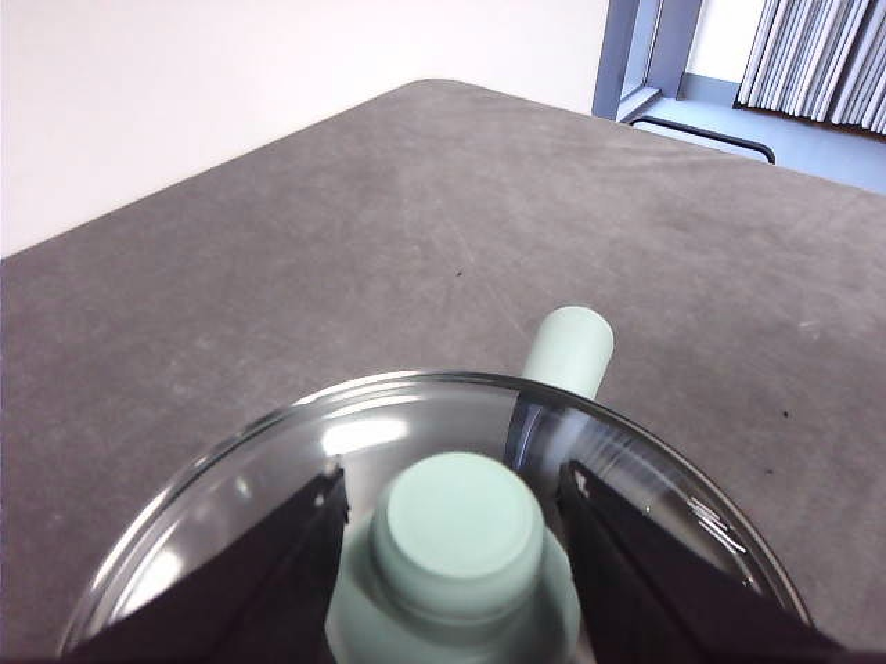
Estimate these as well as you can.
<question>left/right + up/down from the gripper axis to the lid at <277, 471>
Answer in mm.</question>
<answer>Move the gripper 48 mm to the left and 23 mm down.</answer>
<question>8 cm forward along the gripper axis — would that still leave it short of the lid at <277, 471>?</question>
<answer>No.</answer>
